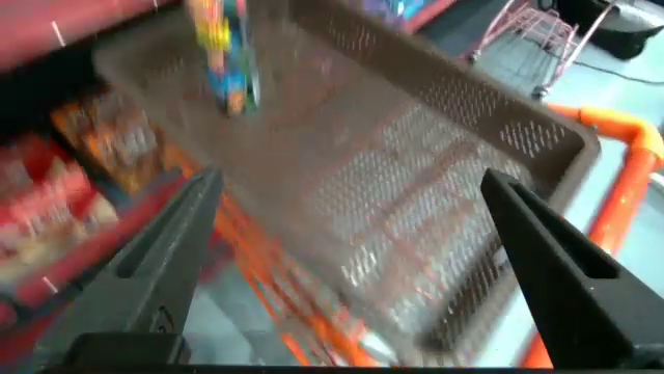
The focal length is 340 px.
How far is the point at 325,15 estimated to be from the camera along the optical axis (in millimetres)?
532

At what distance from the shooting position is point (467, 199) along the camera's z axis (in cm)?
43.3

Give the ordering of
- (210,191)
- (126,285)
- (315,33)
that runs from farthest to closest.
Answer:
(315,33)
(210,191)
(126,285)

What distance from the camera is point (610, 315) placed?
0.220 feet

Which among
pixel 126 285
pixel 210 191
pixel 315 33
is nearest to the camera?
pixel 126 285

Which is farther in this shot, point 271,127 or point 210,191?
point 271,127

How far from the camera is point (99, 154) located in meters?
0.563

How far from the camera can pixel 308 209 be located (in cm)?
41.1

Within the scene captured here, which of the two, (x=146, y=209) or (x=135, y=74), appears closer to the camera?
(x=135, y=74)

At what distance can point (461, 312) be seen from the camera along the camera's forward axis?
0.340 metres

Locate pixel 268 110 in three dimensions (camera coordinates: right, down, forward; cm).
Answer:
(-8.7, -10.4, 47.3)

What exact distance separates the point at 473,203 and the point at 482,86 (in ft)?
0.501

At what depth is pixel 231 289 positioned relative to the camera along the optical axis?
3.643ft

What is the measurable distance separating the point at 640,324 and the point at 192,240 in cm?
10.2

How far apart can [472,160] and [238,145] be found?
315 millimetres

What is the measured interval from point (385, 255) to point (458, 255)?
86 mm

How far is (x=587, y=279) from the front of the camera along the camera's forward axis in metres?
0.075

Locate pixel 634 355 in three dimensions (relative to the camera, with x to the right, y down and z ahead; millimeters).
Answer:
(56, 31, 62)

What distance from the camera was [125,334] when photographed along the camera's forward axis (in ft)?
0.199

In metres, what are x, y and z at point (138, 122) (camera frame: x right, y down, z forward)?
(-0.334, -0.111, 0.587)

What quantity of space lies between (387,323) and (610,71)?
226.8 centimetres

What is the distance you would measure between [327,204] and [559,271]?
0.341 metres

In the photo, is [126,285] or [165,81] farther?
[165,81]
